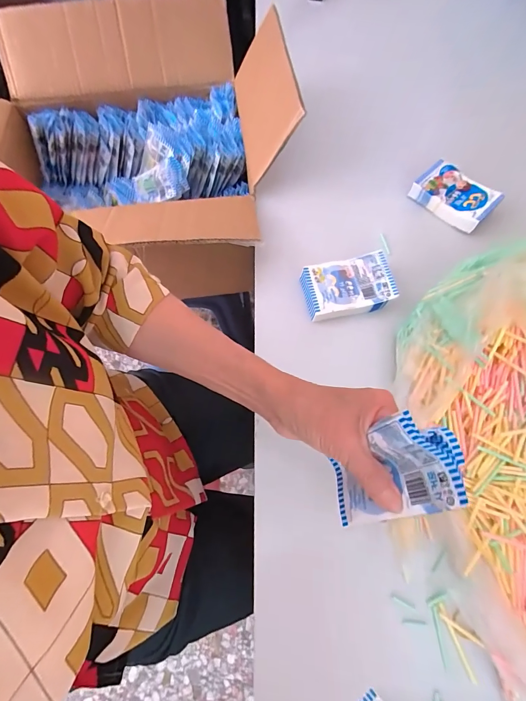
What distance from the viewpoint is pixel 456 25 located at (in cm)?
85.3

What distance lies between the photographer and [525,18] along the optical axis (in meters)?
0.766

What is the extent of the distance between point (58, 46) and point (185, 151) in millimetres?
267

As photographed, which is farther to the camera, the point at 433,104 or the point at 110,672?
the point at 433,104

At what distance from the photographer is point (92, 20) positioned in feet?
1.784

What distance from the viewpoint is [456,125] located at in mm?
1044

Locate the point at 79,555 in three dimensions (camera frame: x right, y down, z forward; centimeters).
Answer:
(-11.7, 13.1, 21.8)

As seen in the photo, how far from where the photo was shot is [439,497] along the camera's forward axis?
216mm

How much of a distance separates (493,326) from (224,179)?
47.4 centimetres

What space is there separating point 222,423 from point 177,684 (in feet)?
2.609

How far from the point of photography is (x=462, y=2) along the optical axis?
0.805 meters

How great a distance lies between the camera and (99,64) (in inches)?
22.36

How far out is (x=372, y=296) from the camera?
0.425 m

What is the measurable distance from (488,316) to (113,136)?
0.644 meters

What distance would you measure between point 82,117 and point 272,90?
34.9cm

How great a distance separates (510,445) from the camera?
0.346 meters

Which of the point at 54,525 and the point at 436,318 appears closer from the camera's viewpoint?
the point at 54,525

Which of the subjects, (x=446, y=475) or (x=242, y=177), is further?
(x=242, y=177)

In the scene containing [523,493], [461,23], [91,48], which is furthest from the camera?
[461,23]

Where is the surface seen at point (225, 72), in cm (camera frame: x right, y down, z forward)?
(-6.5, -47.7, 58.6)

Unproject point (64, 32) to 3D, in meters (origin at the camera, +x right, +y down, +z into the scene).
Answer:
(-0.320, -0.511, 0.548)

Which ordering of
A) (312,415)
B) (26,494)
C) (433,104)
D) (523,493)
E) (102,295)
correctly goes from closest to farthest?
(26,494)
(312,415)
(102,295)
(523,493)
(433,104)

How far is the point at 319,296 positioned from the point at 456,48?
0.979 m
